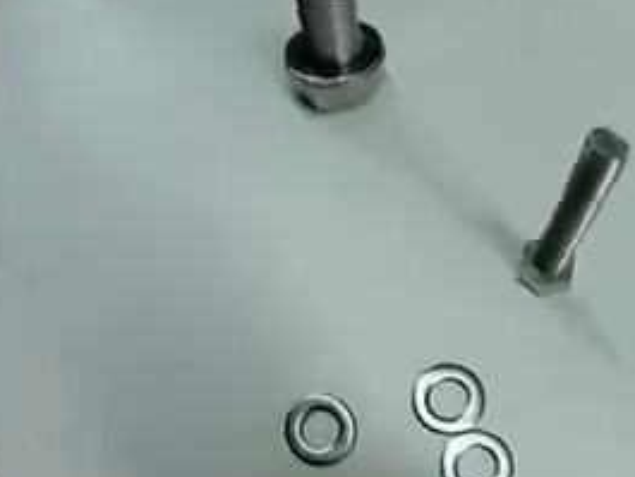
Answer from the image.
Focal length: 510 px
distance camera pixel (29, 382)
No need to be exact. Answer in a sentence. The estimated depth of pixel (29, 382) from the camera is 6 inches.
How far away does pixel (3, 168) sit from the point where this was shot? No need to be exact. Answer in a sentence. The camera is separated from pixel (3, 168) by 8 inches.
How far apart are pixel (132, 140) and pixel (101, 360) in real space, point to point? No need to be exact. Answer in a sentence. Pixel (132, 140) and pixel (101, 360) sit about 4 inches from each other.
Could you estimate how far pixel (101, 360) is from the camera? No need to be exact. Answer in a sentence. Pixel (101, 360) appears at a camera distance of 6 inches.
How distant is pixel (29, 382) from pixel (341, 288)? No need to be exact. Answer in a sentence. In the real scene, pixel (341, 288) and pixel (29, 382) are separated by 5 inches, point to point.
